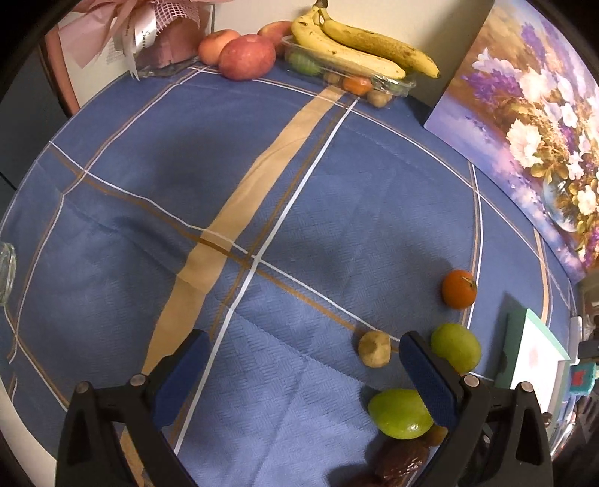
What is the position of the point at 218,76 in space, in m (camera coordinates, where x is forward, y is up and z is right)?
(0.227, 0.264, -0.120)

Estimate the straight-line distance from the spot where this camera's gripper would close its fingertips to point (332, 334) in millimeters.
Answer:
35

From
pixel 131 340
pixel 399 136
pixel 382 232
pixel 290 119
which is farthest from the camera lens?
pixel 399 136

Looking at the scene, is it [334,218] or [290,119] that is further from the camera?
[290,119]

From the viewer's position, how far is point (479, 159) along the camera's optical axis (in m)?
0.250

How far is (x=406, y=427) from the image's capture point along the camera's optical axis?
4.49 inches

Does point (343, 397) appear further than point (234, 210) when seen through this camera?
No

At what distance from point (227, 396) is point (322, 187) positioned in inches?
6.98

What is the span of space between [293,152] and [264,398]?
202mm

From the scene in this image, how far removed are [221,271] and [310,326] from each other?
0.073 metres

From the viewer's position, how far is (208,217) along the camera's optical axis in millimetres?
162

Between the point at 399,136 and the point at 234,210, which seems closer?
the point at 234,210

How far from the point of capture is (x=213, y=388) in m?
0.129

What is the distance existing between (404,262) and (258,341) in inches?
5.16

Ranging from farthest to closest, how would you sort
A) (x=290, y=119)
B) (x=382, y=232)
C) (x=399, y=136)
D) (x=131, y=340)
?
(x=399, y=136), (x=290, y=119), (x=382, y=232), (x=131, y=340)

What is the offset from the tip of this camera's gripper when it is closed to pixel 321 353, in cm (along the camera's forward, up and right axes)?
(1.8, -2.7, 1.3)

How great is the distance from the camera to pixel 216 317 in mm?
144

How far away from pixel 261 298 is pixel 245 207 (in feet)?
0.231

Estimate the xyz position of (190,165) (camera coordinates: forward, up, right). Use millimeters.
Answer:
(174, 88, -101)

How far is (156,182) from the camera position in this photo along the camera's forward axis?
0.164 m

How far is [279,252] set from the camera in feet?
0.538

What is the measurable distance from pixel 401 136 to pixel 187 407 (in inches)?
13.66

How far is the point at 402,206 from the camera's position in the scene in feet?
0.648

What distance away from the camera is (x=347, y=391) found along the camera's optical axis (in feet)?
0.472

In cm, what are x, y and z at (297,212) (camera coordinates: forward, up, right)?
(17.6, 3.9, -0.4)

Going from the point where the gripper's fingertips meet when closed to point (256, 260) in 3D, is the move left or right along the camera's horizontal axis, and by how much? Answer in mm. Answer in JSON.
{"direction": "left", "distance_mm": 32}

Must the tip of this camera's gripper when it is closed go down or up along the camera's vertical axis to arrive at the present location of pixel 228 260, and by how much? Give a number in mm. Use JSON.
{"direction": "up", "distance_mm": 36}
